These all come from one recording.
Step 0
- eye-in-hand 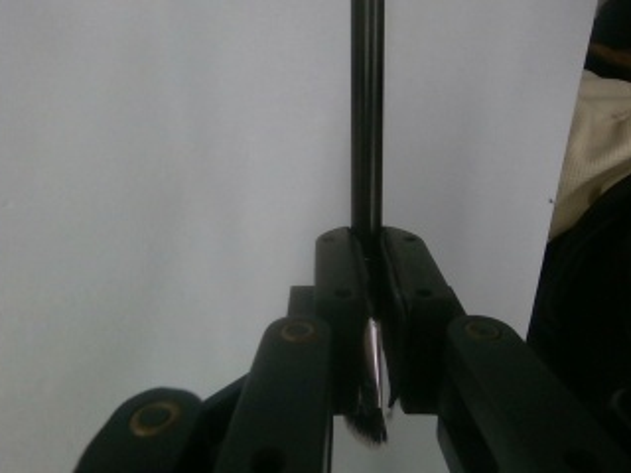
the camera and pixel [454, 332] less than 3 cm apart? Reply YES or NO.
NO
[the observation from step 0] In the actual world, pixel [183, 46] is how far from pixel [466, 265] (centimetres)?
Approx. 15.2 cm
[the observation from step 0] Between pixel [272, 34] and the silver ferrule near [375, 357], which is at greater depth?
Pixel [272, 34]
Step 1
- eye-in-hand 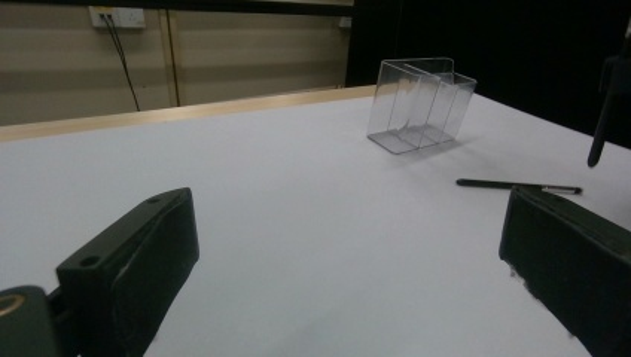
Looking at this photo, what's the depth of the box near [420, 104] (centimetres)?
Approx. 37.5 cm
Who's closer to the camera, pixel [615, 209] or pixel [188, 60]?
Pixel [615, 209]
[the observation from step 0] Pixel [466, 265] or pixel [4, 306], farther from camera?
Pixel [466, 265]
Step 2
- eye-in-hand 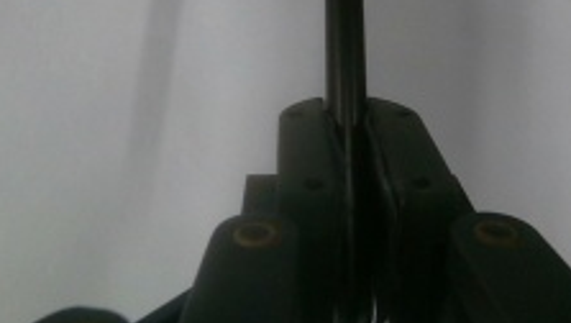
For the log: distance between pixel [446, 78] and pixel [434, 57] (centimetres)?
Approx. 0.8 cm
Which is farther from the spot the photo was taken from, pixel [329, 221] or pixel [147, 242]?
Pixel [147, 242]
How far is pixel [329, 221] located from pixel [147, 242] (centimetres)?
Approx. 8.7 cm
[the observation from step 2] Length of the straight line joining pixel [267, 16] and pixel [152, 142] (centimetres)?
Approx. 5.1 cm
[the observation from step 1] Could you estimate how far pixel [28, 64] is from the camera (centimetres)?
Approx. 107.6 cm
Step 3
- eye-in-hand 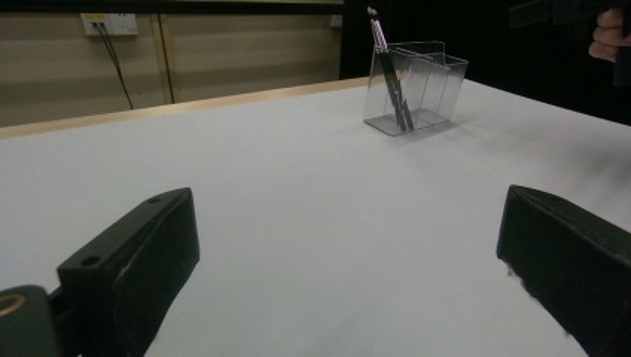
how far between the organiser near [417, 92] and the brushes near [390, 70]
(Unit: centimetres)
Approx. 4.4 cm
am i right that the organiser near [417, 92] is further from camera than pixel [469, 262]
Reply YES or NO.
YES
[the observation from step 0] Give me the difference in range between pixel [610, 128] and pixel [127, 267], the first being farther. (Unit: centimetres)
Approx. 9.8 cm
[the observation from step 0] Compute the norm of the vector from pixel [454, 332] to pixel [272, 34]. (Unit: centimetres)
Approx. 15.9 cm
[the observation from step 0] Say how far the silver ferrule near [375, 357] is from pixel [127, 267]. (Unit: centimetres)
Approx. 11.7 cm
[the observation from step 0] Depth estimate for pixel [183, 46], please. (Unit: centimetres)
Approx. 17.7 cm
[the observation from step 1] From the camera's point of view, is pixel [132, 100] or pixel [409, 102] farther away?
Pixel [132, 100]
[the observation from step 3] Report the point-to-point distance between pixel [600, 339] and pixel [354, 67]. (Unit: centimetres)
Approx. 148.1 cm
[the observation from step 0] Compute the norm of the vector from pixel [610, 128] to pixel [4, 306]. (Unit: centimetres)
Approx. 33.2 cm
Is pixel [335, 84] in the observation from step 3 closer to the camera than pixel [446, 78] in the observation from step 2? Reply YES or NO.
NO
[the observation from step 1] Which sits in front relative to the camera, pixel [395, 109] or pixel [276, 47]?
Pixel [395, 109]
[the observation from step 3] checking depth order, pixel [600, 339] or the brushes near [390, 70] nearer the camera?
Pixel [600, 339]
